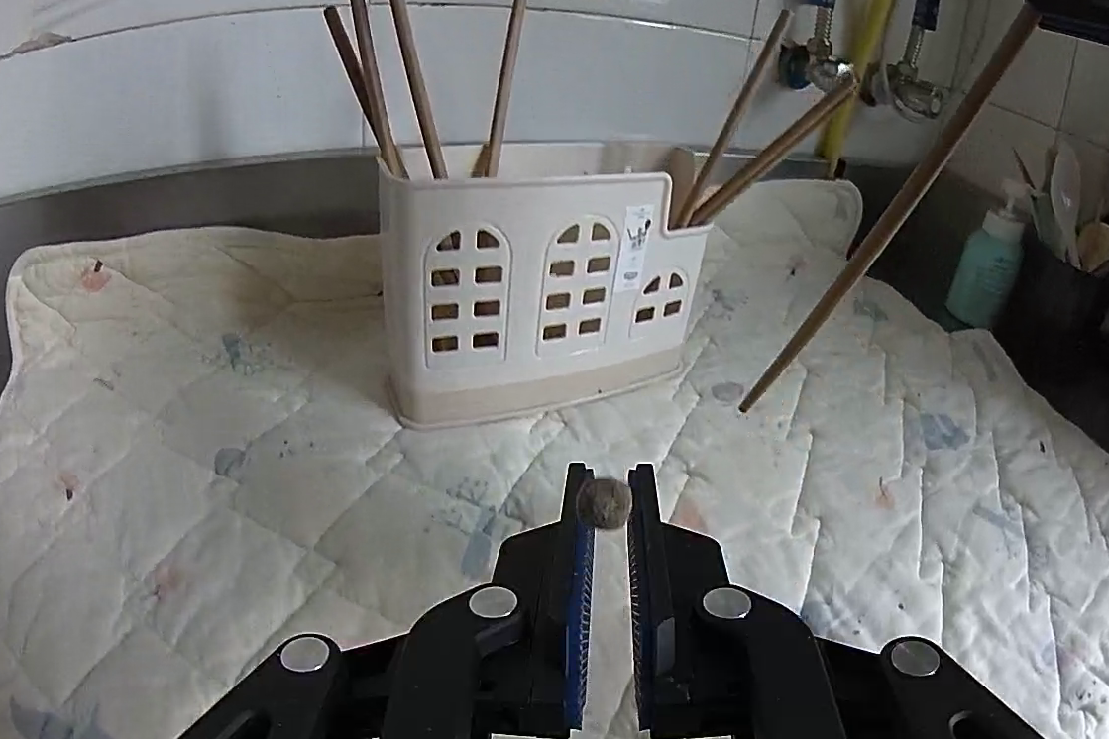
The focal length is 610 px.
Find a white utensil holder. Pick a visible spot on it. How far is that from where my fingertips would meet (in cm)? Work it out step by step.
Where the fingertips would meet: at (613, 487), depth ≈ 13.1 cm
White utensil holder: at (529, 302), depth ≈ 32.0 cm
Forward = object depth - fingertip depth = 32.0 - 13.1 = 18.9 cm
Right of the fingertips ≈ -4.4 cm
Down from the fingertips ≈ -4.8 cm
Distance = √(forward² + right² + down²) = √(18.9² + (-4.4)² + (-4.8)²) = 20.0 cm
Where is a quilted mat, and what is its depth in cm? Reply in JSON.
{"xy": [210, 479], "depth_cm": 25.9}
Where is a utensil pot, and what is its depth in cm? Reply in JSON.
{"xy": [1074, 291], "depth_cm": 47.0}
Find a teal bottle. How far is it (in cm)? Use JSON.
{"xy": [988, 272], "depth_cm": 54.5}
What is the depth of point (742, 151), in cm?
55.6
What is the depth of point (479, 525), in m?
0.275
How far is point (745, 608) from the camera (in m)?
0.076
